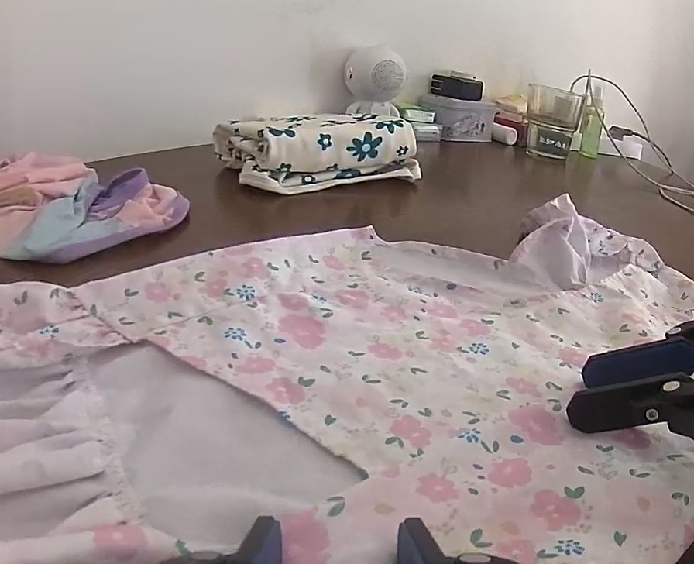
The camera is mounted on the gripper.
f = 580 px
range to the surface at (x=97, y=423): 199 millimeters.
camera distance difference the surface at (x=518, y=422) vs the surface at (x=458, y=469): 33 millimeters.
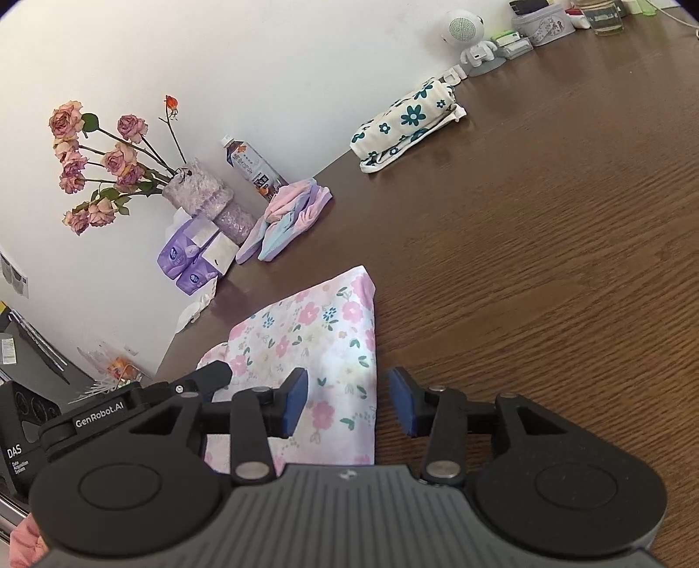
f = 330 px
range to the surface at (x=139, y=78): 557 millimeters.
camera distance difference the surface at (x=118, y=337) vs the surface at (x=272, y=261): 965 millimeters.
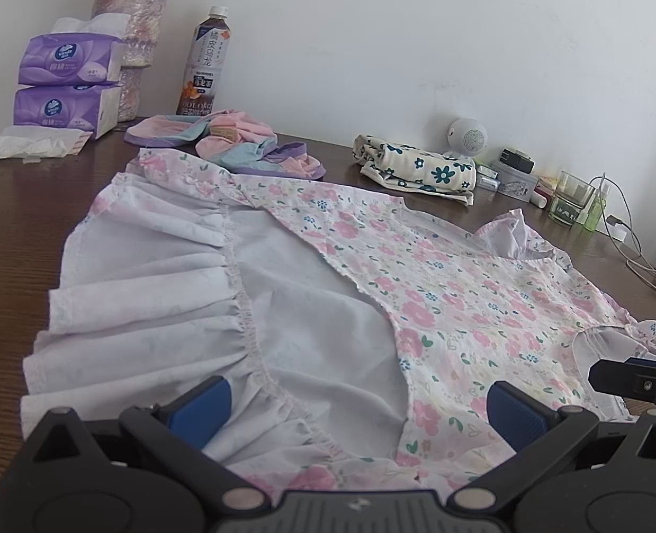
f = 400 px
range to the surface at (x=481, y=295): 308 millimeters.
